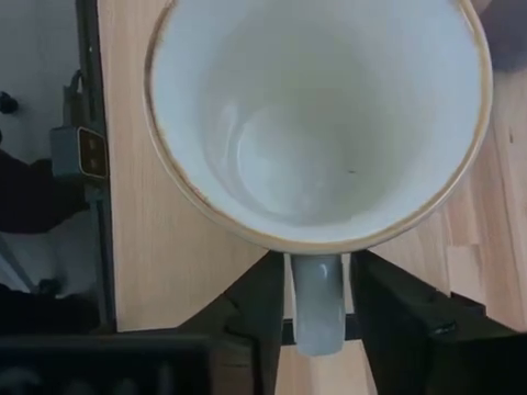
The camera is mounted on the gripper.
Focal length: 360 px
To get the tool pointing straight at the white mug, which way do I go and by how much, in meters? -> Right by 0.001 meters, then up by 0.046 meters
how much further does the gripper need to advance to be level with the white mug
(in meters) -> 0.026 meters
